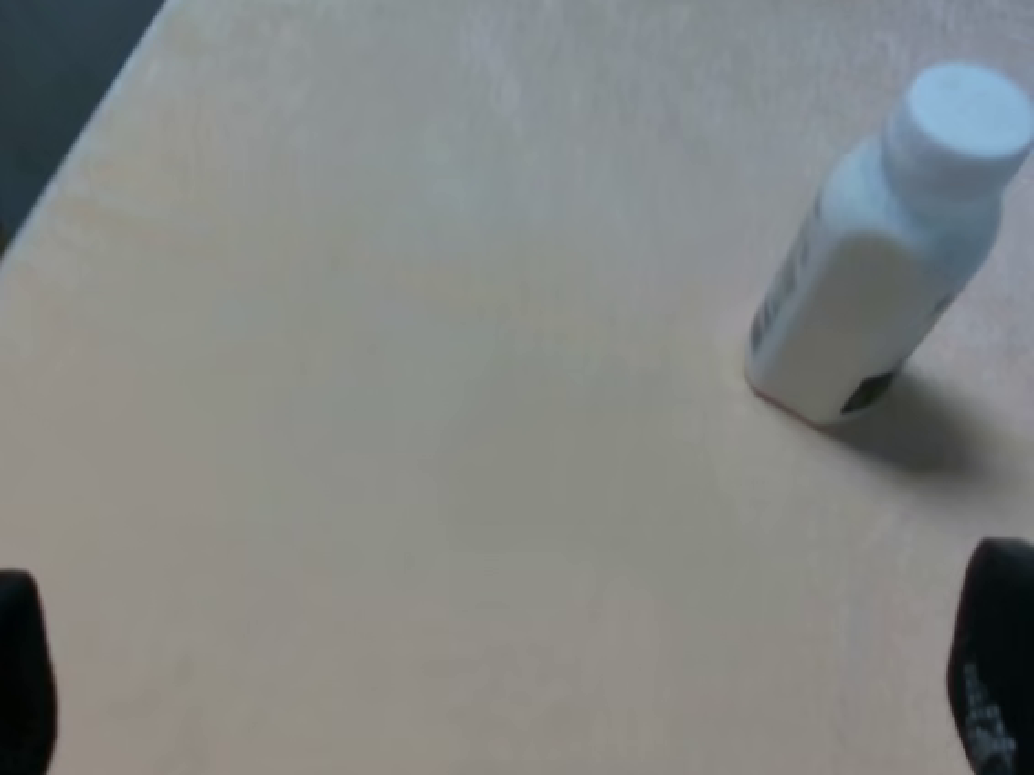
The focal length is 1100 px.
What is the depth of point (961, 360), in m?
0.460
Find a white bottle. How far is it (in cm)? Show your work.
Position in the image: (879, 256)
Edges: (821, 188), (960, 292)
Apparent size = sqrt((960 - 821)**2 + (292 - 188)**2) = 174 px
True size ~ 5.5 cm
Depth = focal length * true size / apparent size = 1100 * 5.5 / 174 = 34.8 cm
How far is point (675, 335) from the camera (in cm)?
46.0
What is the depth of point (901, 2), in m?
0.607
